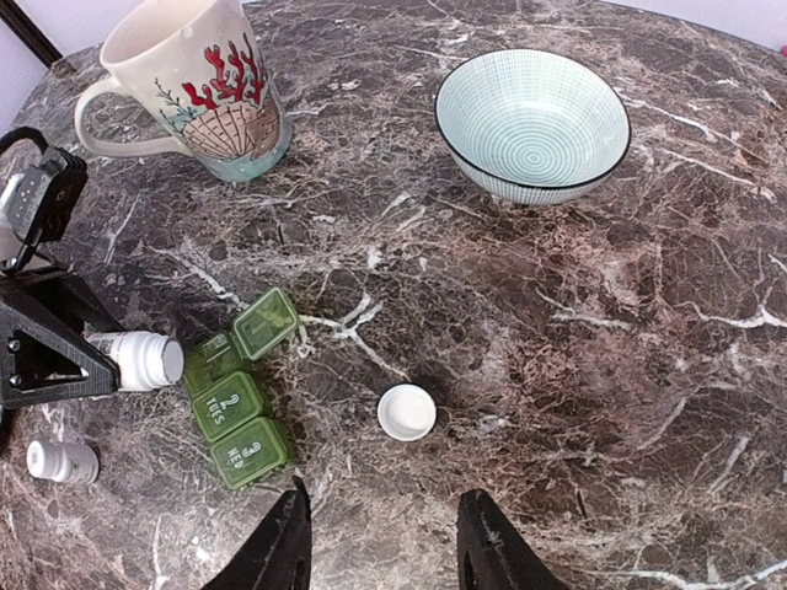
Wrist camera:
### If a vertical line swept across the image from right to left, which would it hit last: the white round cap at (406,411) or the bottle at (58,461)?
The bottle.

### Scanning the picture left to right like English text, which would you reach first, the bottle at (58,461) or the white round cap at (406,411)?
The bottle.

